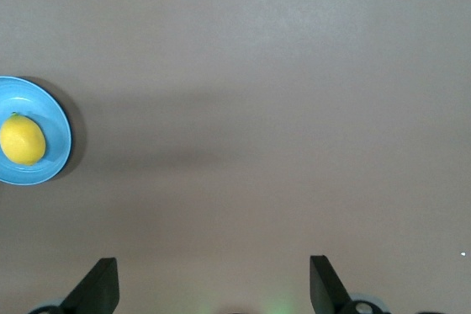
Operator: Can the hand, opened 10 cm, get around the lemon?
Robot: yes
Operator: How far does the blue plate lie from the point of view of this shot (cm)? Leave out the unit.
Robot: 56.4
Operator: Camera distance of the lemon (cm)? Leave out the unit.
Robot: 53.6
